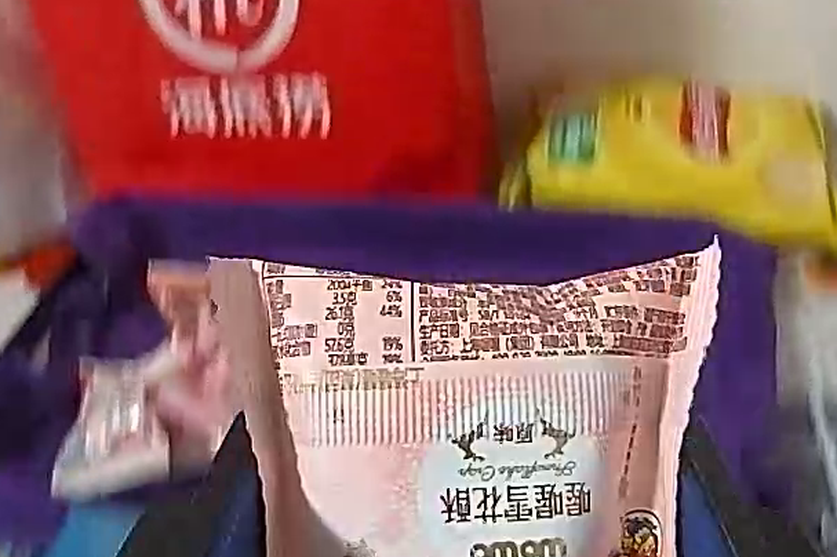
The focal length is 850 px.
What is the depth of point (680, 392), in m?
0.103
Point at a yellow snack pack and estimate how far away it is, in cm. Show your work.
Location: (741, 159)
Endpoints: (537, 133), (834, 179)
Apparent span = sqrt((834 - 537)^2 + (179 - 133)^2) = 301 px
True span: about 16.3 cm
Depth = focal length * true span / apparent span = 850 * 16.3 / 301 = 46.0 cm
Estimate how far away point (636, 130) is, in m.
0.444
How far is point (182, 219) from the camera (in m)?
0.447
